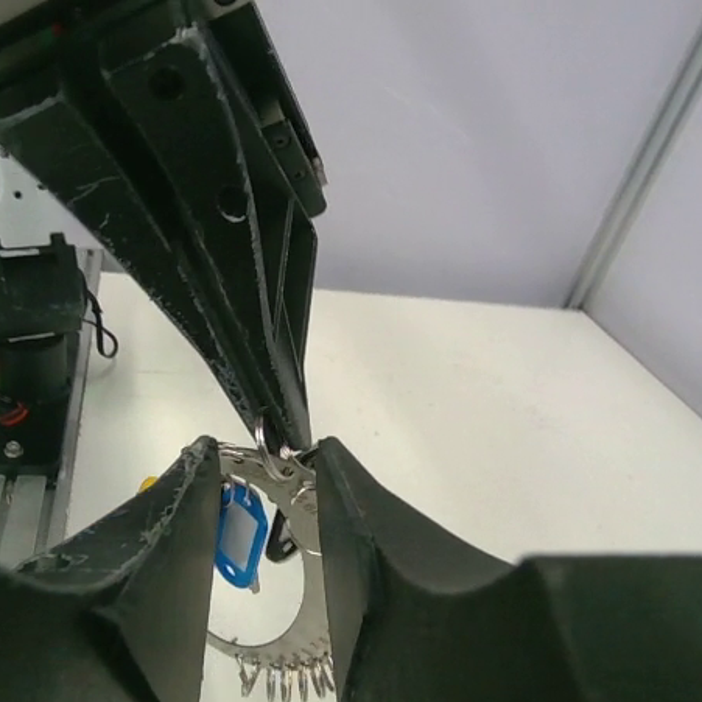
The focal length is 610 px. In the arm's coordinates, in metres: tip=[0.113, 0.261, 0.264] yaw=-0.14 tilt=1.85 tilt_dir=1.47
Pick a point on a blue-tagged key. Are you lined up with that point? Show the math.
Blue-tagged key: at (243, 528)
Spot straight below the gripper: (244, 569)
Error right in the picture ≈ -0.001 m
Error up in the picture ≈ 0.010 m
Picture right, in the arm's axes = (cos(yaw), sin(yaw)) = (cos(-0.14), sin(-0.14)) = (0.990, -0.140)
Picture up, in the arm's axes = (-sin(yaw), cos(yaw)) = (0.140, 0.990)
Move = error right * picture right + error up * picture up = -0.001 * (0.990, -0.140) + 0.010 * (0.140, 0.990) = (0.000, 0.010) m
New position = tip + move = (0.113, 0.261) + (0.000, 0.010) = (0.113, 0.271) m
Length of the move = sqrt(0.000^2 + 0.010^2) = 0.010 m
Lined up (within 0.02 m)? 0.010 < 0.02, so yes
